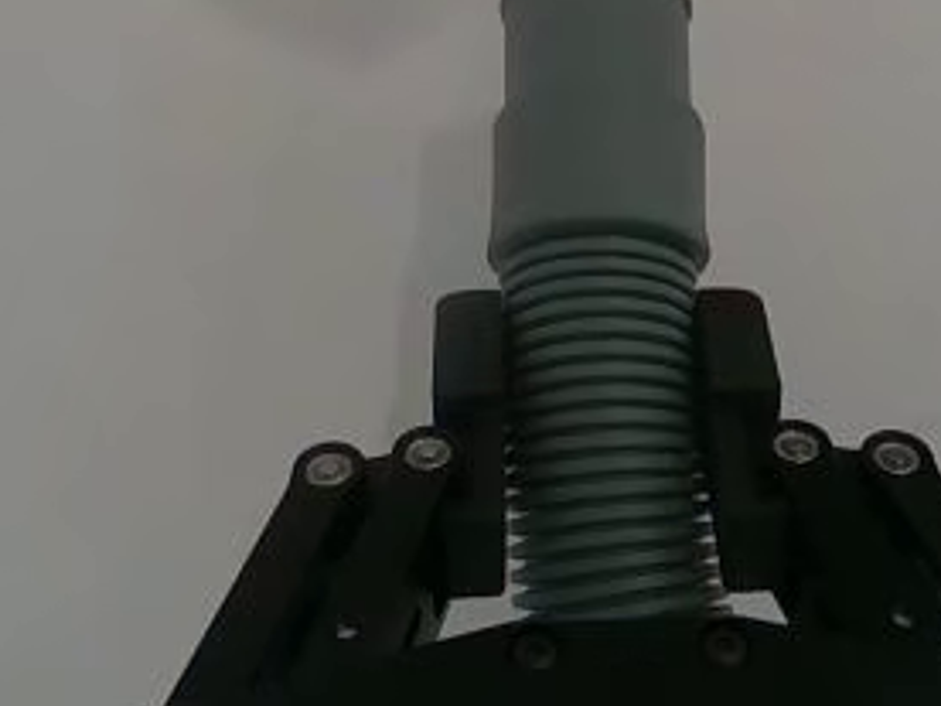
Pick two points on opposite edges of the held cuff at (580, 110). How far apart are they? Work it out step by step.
True span ≈ 2.4 cm
Edge pixels: (498, 113), (692, 107)
Span in the image = √((692 - 498)² + (113 - 107)²) = 194 px
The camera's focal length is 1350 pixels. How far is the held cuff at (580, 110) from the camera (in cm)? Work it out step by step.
Depth = focal length × true span / span in the image = 1350 × 2.4 / 194 = 16.7 cm
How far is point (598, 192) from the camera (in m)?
0.157
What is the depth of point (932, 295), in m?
0.189
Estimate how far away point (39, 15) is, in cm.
21.9
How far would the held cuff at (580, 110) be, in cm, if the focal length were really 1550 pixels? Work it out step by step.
Depth = focal length × true span / span in the image = 1550 × 2.4 / 194 = 19.2 cm
